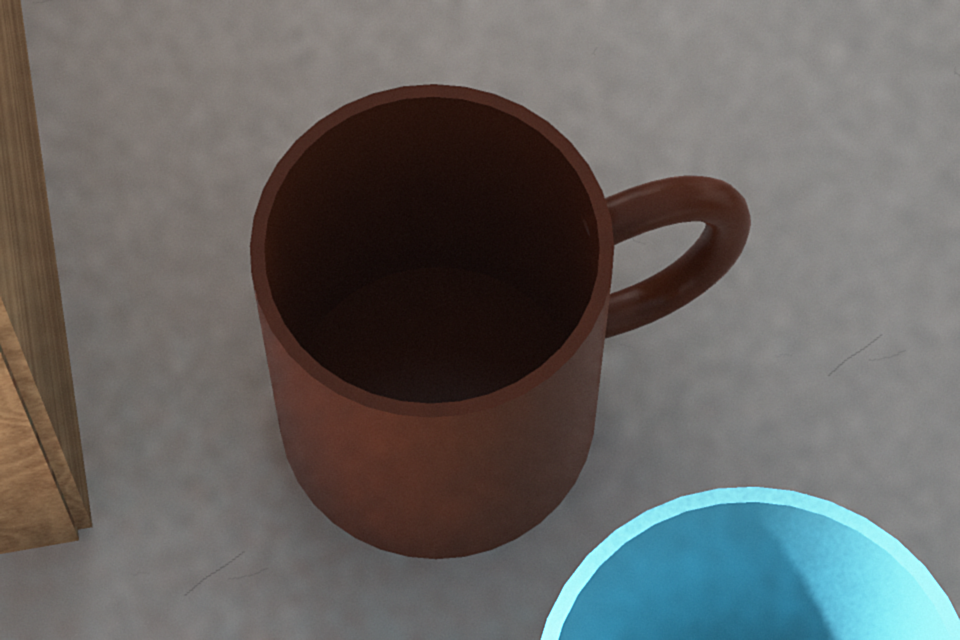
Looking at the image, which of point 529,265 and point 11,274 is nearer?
point 11,274

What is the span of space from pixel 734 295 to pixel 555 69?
2.92 inches

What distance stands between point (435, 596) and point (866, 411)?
0.111 metres

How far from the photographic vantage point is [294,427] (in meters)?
0.613

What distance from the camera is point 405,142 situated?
1.993 ft

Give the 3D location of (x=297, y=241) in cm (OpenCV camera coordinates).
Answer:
(-4.0, -1.7, 61.4)

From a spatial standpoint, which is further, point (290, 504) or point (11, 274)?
point (290, 504)

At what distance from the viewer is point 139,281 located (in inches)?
26.56

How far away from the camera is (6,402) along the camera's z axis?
1.853 feet

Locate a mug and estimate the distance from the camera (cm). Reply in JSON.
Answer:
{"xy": [454, 305], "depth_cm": 66.8}

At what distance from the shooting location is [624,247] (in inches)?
26.70

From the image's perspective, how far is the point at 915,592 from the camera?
0.530 meters

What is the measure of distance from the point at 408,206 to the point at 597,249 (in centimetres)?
7.0

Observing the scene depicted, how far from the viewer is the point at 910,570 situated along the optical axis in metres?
0.528

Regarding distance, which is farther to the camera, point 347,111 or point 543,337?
point 543,337

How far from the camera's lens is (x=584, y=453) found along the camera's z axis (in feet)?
2.125

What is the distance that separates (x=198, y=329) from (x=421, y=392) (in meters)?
0.056

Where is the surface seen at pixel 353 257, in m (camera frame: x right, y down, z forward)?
(-0.029, -0.015, 0.651)
